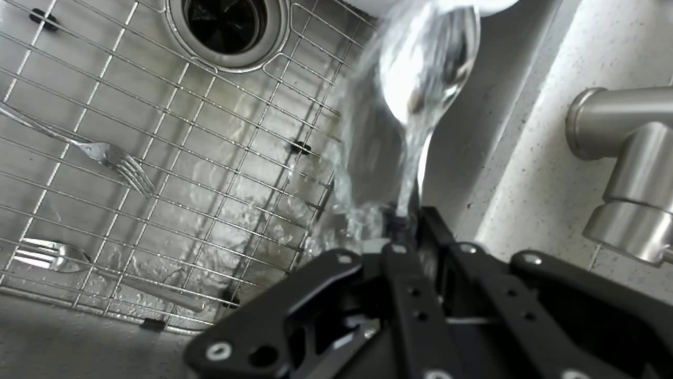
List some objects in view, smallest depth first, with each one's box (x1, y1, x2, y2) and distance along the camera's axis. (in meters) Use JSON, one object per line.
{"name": "brushed metal faucet", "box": [566, 87, 673, 266], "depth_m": 0.248}
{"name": "metal fork", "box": [13, 238, 205, 313], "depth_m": 0.366}
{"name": "metal fork", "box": [0, 103, 156, 199], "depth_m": 0.369}
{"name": "metal sink drain", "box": [165, 0, 289, 73], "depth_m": 0.411}
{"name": "stainless steel sink", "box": [0, 0, 562, 378], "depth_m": 0.425}

